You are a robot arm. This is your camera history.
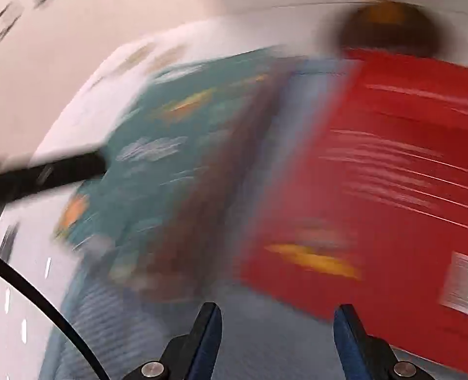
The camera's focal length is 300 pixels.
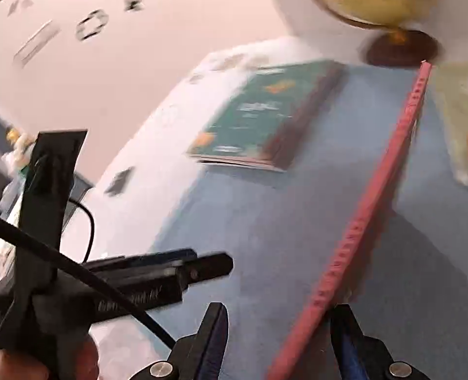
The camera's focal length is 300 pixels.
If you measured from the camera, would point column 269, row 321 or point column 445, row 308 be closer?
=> I'd say point column 445, row 308.
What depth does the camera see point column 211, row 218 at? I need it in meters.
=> Point column 211, row 218 sits about 0.399 meters away.
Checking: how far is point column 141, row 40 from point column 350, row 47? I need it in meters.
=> roughly 1.344 meters
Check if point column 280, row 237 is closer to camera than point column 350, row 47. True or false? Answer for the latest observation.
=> True
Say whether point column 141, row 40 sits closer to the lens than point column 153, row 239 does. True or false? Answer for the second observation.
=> False
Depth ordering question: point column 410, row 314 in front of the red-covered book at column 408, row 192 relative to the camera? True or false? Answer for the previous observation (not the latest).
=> True
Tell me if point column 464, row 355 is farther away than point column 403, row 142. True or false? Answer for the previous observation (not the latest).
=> False
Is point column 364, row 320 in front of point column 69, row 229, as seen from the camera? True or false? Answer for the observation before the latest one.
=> True
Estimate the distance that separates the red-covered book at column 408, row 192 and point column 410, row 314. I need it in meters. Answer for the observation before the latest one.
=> My estimate is 0.072 meters.
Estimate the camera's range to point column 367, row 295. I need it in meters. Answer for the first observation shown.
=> Maybe 0.137 meters.
